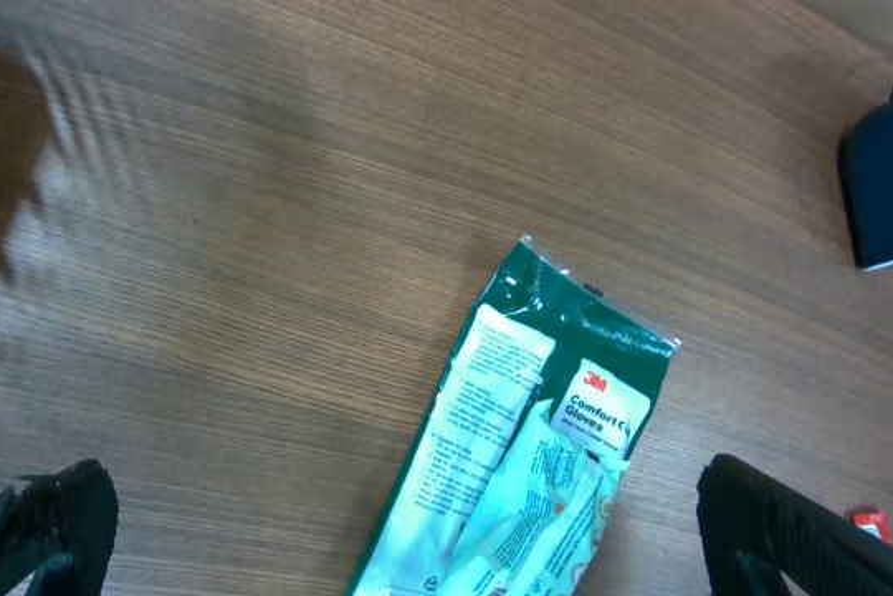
In the direction the gripper is pointing, how far off is the package located at 553,350 in mm? Digits only.
Answer: 198
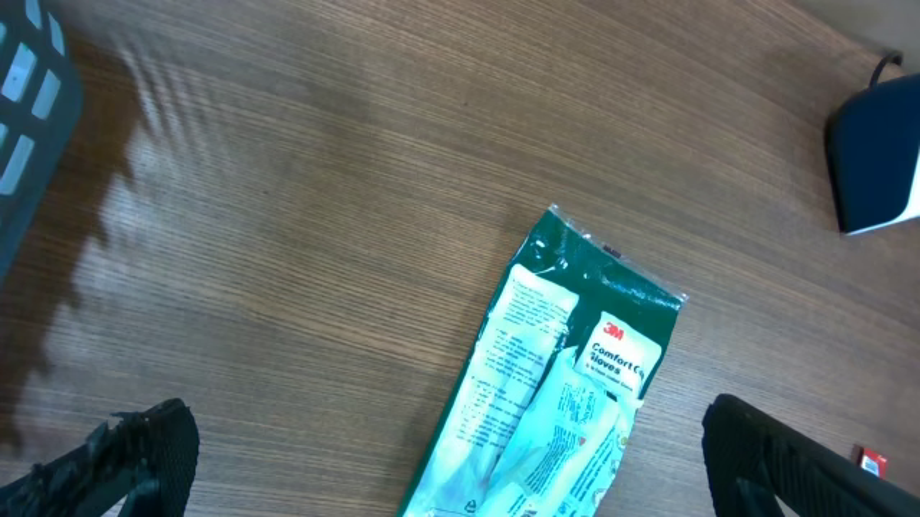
In the direction the gripper is pointing, how far off is the package located at 580,320 in mm? Digits only.
Answer: 192
